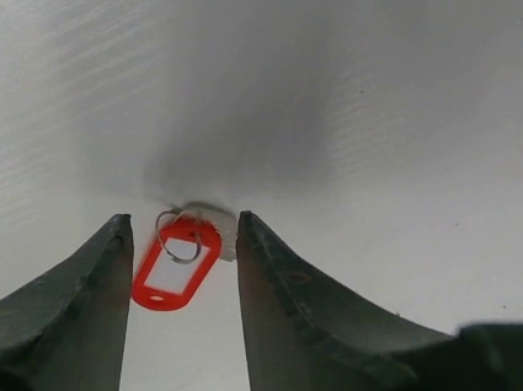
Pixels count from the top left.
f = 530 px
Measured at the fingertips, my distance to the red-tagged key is two centimetres.
